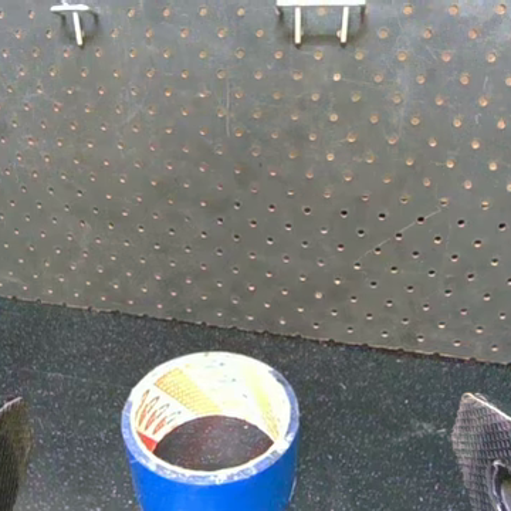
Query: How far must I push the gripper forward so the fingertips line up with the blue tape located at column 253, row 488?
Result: Looks like 6.2 cm.
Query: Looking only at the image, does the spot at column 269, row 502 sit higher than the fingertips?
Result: No.
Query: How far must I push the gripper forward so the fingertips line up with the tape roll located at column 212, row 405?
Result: Looks like 13.9 cm.
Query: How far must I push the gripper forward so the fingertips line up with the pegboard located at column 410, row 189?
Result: Looks like 22.7 cm.
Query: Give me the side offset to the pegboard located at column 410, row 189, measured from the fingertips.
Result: Probably 10.9 cm to the right.
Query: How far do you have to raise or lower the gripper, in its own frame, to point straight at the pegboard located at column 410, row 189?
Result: In the gripper frame, the vertical correction needed to align with the pegboard located at column 410, row 189 is 3.3 cm down.
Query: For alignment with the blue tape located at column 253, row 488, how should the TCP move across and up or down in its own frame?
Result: Move the gripper 0.3 cm to the right and 11.7 cm down.
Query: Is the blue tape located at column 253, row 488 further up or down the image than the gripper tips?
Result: The blue tape located at column 253, row 488 is further down in the image.
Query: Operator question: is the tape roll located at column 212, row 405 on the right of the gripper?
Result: No.
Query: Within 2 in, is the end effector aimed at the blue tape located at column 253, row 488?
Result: No.
